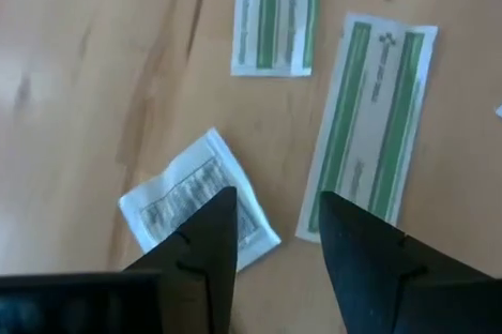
[request] I need the image direction: is the small white packet @ (185, 198) up or down from the green strip @ (369, 124) in this shot?
[reply] down
[request] Which side of the image would the small white packet @ (185, 198) move toward on its way to the green strip @ (369, 124), the left or the right?
[reply] right
[request] If the gripper moves 7 cm straight forward, do its fingertips undershoot the position level with the small white packet @ (185, 198)?
[reply] No.
[request] would the gripper's fingertips end up short of the green strip @ (369, 124) after going 2 cm forward?
[reply] Yes.
